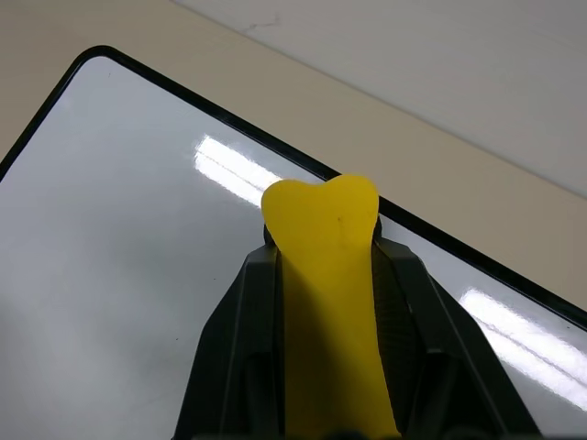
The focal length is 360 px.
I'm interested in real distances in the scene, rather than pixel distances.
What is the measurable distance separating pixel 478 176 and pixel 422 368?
0.074 meters

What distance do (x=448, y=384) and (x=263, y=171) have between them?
3.21 inches

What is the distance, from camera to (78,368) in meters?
0.118

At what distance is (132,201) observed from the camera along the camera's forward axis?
0.413ft

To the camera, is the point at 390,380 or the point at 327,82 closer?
the point at 390,380

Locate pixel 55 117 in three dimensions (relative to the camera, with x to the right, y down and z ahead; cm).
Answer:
(-9.0, -3.9, 13.7)

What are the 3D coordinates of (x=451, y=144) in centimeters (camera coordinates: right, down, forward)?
(5.4, -2.5, 11.9)

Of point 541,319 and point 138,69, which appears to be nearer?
point 541,319

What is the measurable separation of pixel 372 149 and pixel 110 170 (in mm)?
93

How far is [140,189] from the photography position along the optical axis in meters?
0.126

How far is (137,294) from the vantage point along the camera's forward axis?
120 millimetres

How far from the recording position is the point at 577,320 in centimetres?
9.4

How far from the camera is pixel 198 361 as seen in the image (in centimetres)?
6.2

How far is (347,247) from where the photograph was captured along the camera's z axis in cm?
9.5

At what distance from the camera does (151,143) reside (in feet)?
0.421

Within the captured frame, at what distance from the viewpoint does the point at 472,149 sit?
0.386 ft

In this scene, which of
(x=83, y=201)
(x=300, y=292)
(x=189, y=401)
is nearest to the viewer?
(x=189, y=401)

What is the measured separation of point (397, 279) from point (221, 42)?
0.370 ft

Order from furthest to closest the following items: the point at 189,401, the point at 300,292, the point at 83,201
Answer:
the point at 83,201 > the point at 300,292 > the point at 189,401

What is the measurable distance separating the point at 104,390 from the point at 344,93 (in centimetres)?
12.8

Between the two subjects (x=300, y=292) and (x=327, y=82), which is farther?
(x=327, y=82)

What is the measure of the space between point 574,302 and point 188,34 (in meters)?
0.155

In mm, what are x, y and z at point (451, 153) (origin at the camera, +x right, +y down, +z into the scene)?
(53, -22, 118)
